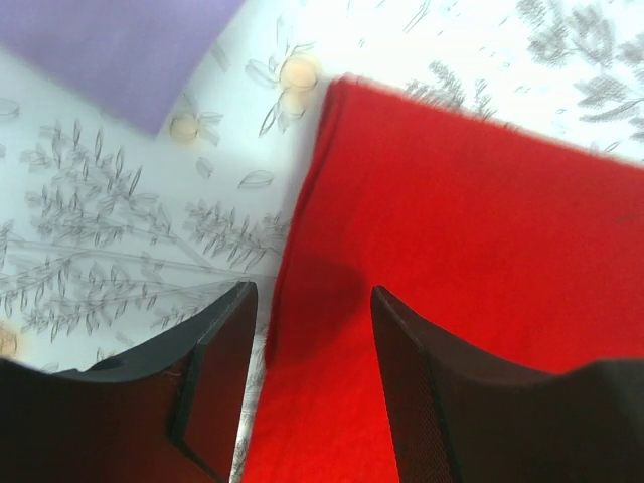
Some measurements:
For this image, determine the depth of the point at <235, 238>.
14.6 centimetres

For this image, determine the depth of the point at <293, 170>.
14.2 centimetres

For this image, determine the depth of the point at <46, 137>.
12.3 centimetres

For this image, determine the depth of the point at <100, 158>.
12.8 centimetres

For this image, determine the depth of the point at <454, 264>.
16.5 centimetres

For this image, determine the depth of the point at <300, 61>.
13.1 centimetres

